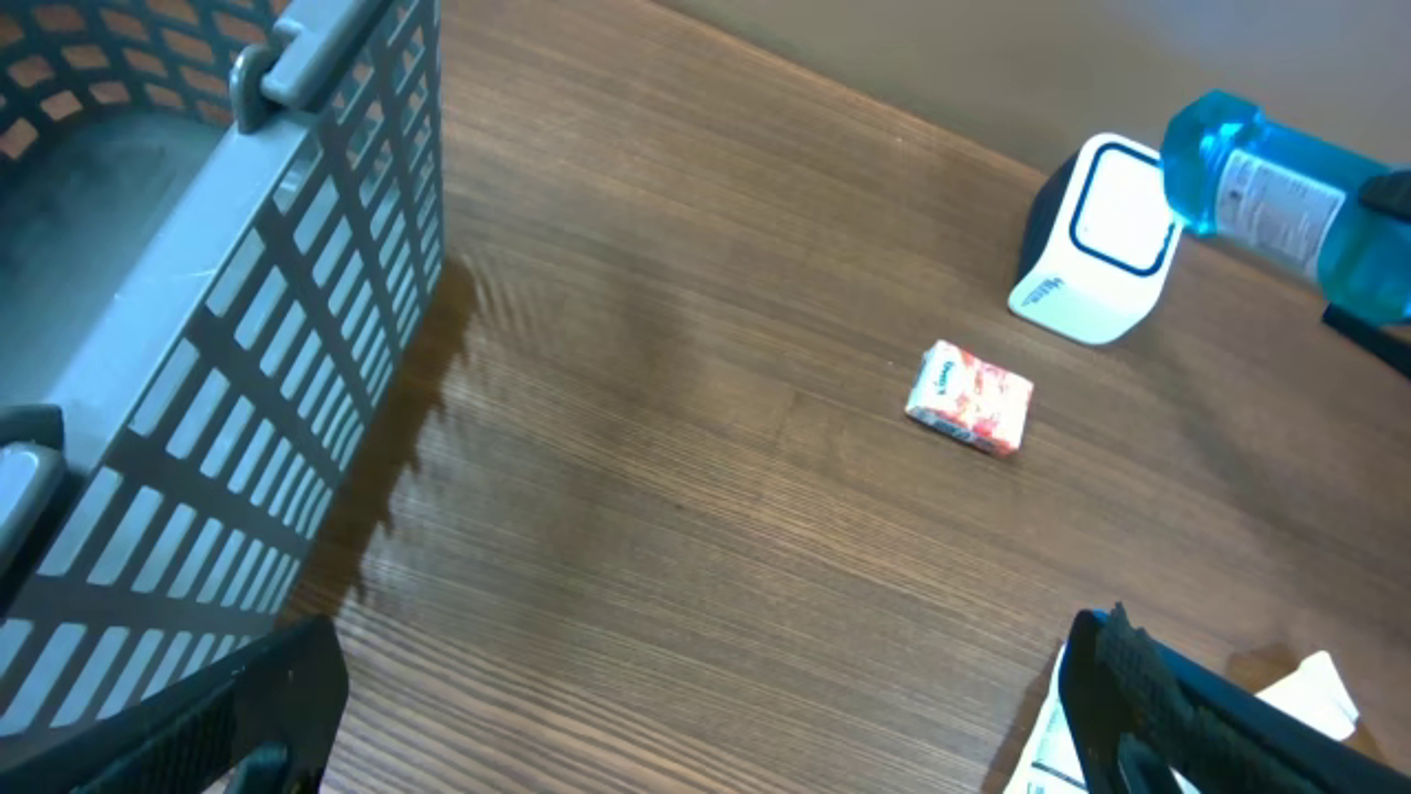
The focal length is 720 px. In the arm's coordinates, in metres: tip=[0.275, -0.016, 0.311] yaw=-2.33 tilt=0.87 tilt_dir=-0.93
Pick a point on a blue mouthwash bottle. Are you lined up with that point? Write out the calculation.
Blue mouthwash bottle: pixel (1262, 179)
Going straight down, the gripper lands at: (587, 684)
Offset right in the image ≈ 0.290 m
Offset up in the image ≈ 0.220 m
Image right, in the arm's axes = (cos(yaw), sin(yaw)) = (cos(-2.33), sin(-2.33)) = (-0.688, -0.725)
Image up, in the arm's axes = (-sin(yaw), cos(yaw)) = (0.725, -0.688)
Move = offset right × image right + offset up × image up = 0.290 × (-0.688, -0.725) + 0.220 × (0.725, -0.688) = (-0.040, -0.362) m
Target = tip + move = (0.275, -0.016) + (-0.040, -0.362) = (0.235, -0.378) m
Distance to move = √((-0.040)² + (-0.362)²) = 0.364 m
Lined up (within 0.02 m)? 0.364 ≥ 0.02, so no
